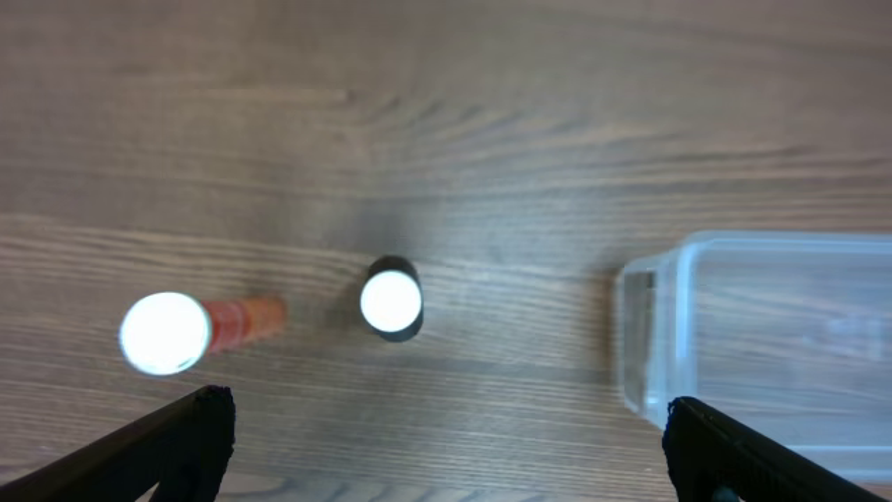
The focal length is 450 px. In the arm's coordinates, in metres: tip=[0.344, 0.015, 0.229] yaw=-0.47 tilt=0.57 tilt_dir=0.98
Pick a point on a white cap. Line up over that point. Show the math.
White cap: pixel (165, 326)
Going straight down, the gripper lands at: (420, 333)
Gap right in the picture ≈ -0.109 m
Gap up in the picture ≈ 0.011 m
Picture right, in the arm's axes = (cos(yaw), sin(yaw)) = (cos(-0.47), sin(-0.47)) = (0.892, -0.453)
Picture up, in the arm's axes = (-sin(yaw), cos(yaw)) = (0.453, 0.892)
Move = gap right · picture right + gap up · picture up = -0.109 · (0.892, -0.453) + 0.011 · (0.453, 0.892) = (-0.092, 0.059) m
Goal = tip + move = (0.344, 0.015) + (-0.092, 0.059) = (0.252, 0.074) m
Distance to move = √((-0.092)² + 0.059²) = 0.109 m
Already lined up (within 0.02 m)? 0.109 ≥ 0.02, so no
